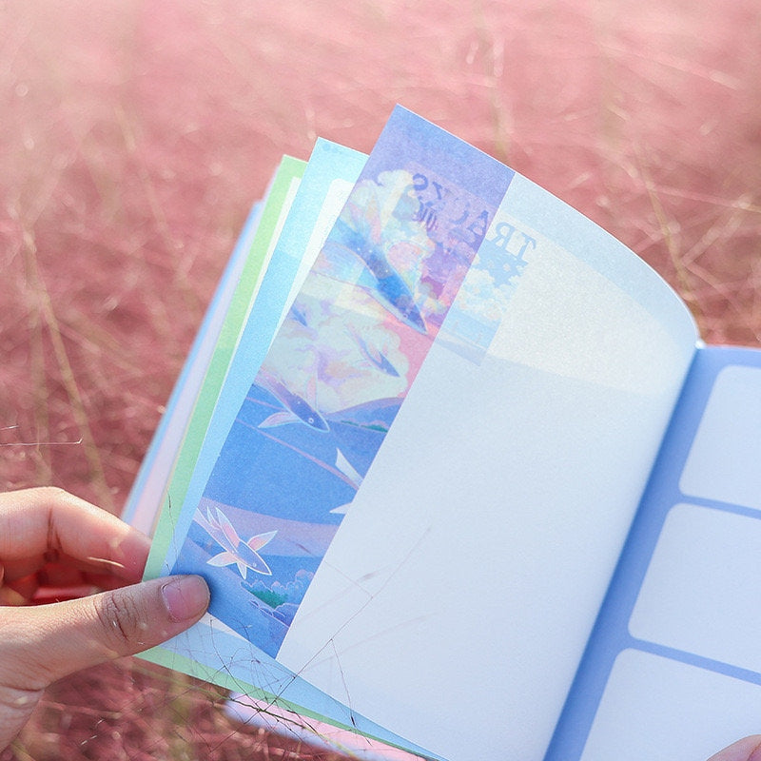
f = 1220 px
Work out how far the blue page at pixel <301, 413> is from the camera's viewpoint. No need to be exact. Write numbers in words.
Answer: Fourteen inches.
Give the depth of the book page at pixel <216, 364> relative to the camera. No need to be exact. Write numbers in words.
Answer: Fifteen inches.
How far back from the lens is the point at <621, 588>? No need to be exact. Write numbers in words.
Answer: Sixteen inches.
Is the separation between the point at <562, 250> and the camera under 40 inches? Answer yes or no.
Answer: Yes.
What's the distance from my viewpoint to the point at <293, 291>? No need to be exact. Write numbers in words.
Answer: Fourteen inches.
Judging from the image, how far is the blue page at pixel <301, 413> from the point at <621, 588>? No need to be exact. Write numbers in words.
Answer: Five inches.
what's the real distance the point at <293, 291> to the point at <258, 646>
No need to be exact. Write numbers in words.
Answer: Four inches.
